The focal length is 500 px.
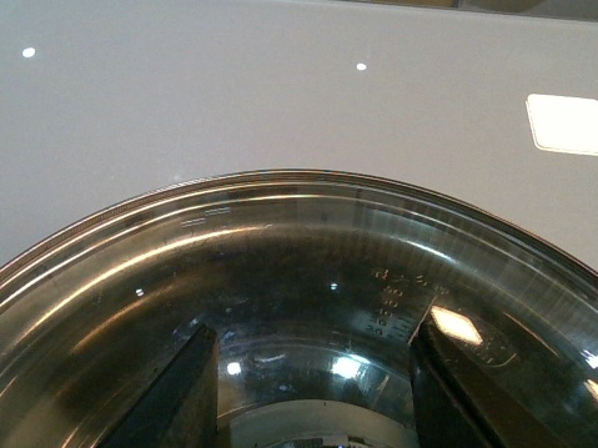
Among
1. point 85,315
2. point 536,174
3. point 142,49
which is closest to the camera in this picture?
point 85,315

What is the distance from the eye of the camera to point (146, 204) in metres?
0.17

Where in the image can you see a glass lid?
[307, 247]

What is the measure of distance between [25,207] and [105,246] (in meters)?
0.23

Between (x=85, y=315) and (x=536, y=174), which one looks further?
(x=536, y=174)

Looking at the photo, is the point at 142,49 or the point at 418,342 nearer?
the point at 418,342

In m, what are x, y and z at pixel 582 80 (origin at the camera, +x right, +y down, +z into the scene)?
(0.245, -0.124, 0.449)

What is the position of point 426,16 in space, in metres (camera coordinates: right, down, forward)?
(0.125, -0.204, 0.502)

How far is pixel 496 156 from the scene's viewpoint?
39.2 cm

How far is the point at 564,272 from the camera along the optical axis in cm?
17.2

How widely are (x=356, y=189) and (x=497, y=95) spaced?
307 millimetres

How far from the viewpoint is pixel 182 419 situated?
0.07 meters

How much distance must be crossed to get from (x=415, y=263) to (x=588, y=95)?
0.35 m

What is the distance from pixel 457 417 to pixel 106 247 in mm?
126

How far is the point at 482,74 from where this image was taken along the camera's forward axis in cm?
45.1

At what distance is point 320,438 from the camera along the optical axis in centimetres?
7.8

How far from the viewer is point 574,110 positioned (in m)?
0.43

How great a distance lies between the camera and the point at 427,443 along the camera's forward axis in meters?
0.09
